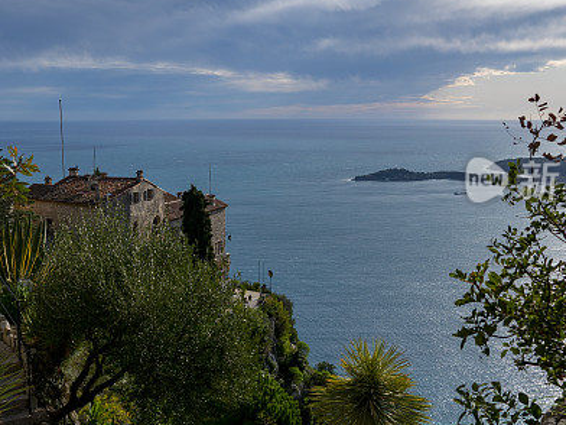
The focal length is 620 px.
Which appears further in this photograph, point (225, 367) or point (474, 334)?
point (225, 367)

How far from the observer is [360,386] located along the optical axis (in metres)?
9.27

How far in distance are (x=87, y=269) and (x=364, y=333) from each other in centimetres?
2913

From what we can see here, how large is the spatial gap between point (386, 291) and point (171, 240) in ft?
114

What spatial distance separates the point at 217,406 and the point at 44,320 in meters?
3.69

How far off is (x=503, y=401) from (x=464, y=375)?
33389mm

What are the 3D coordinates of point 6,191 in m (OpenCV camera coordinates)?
(-1.84, -0.14, 3.94)

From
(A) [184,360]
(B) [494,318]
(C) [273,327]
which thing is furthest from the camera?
(C) [273,327]

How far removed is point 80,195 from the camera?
2324 cm

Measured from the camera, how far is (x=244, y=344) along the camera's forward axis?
12.2 meters

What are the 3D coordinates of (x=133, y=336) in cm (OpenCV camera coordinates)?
(-275, 225, 1120)

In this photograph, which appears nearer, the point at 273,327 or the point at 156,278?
the point at 156,278

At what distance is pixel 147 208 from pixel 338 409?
1867 cm

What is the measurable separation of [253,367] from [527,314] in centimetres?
904

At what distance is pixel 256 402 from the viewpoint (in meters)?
15.5

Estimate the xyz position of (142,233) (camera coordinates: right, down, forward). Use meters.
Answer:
(-3.36, 0.50, 14.47)

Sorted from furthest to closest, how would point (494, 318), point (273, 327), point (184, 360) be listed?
1. point (273, 327)
2. point (184, 360)
3. point (494, 318)

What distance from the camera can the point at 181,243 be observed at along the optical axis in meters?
13.8

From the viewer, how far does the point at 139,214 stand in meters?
25.4

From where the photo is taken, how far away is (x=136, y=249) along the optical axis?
1255cm

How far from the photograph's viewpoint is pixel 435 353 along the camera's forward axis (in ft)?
122

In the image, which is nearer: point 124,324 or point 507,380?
point 124,324

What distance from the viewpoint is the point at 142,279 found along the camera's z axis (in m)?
11.6
